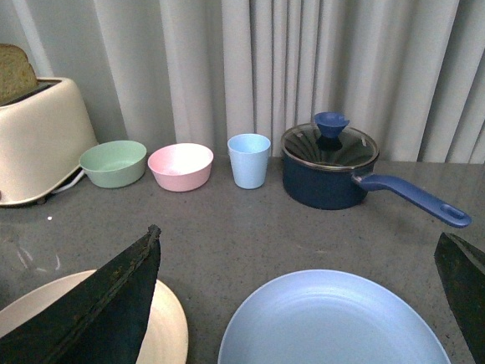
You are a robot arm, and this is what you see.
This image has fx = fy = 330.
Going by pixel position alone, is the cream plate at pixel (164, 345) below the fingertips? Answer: yes
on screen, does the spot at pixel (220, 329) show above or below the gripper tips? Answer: below
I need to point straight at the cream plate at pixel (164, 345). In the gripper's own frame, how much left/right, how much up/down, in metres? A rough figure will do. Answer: 0.11 m left, then 0.25 m down
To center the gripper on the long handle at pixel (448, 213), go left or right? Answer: right
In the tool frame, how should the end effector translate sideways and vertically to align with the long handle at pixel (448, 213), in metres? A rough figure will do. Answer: 0.21 m right, then 0.18 m down
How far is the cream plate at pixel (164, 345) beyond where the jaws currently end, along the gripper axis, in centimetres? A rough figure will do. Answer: approx. 12 cm
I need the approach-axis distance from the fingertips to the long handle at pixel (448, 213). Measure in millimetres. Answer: approx. 250 mm
